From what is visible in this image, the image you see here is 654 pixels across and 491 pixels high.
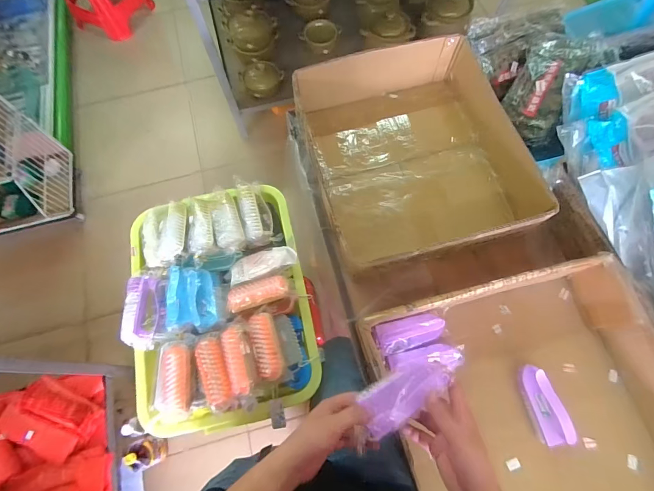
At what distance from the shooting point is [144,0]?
212.8 cm

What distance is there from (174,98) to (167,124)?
0.475ft

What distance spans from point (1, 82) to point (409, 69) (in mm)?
1961

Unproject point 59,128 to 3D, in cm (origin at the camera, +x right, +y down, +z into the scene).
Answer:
(-134.7, -58.8, 174.0)

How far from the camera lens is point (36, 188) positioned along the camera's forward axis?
1.439 meters

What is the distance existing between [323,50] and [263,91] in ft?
1.180

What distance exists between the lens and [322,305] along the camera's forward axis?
1464 millimetres

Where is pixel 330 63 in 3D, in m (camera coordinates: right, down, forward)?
(0.009, -0.434, 0.823)

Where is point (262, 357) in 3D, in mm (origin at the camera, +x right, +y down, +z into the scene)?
(-120, 209, 646)

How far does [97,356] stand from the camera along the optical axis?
144.7 centimetres

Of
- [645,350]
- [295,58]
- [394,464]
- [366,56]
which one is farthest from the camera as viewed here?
[295,58]

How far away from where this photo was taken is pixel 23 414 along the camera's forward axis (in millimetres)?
1144

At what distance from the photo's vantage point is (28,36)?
197.3cm

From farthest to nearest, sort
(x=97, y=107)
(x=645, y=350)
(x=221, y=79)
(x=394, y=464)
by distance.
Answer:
(x=97, y=107), (x=221, y=79), (x=645, y=350), (x=394, y=464)

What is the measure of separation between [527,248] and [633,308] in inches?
8.82

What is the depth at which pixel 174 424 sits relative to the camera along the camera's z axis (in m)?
0.652

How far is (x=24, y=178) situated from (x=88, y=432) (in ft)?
3.357

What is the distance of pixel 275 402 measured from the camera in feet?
2.183

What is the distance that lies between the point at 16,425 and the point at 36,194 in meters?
0.878

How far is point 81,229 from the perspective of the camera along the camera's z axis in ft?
5.434

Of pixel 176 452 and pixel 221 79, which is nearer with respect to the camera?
pixel 176 452

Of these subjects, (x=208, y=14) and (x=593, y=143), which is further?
(x=208, y=14)

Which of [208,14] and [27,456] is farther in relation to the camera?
[208,14]
